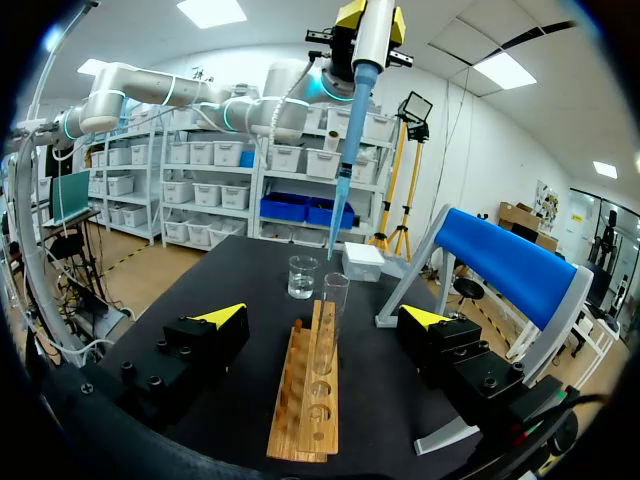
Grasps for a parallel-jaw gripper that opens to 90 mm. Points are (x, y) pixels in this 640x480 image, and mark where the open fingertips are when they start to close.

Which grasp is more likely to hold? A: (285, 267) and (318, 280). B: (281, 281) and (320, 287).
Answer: A

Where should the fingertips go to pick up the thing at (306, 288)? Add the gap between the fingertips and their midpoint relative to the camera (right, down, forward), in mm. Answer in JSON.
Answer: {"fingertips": [[284, 270], [320, 274]], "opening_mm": 84, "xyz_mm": [-50, 86, 472]}

